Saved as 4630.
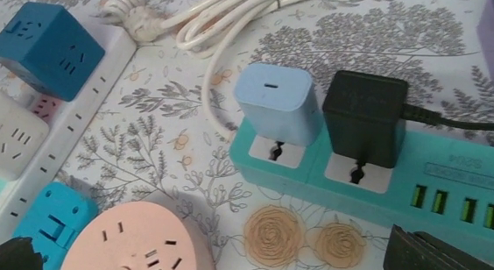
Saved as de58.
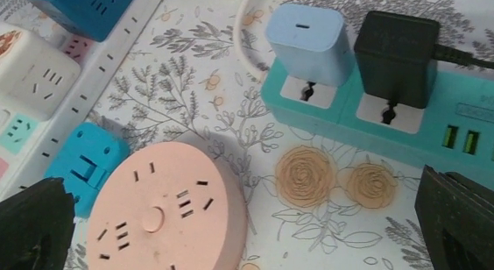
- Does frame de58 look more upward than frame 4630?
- No.
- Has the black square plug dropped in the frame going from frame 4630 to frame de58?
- No.
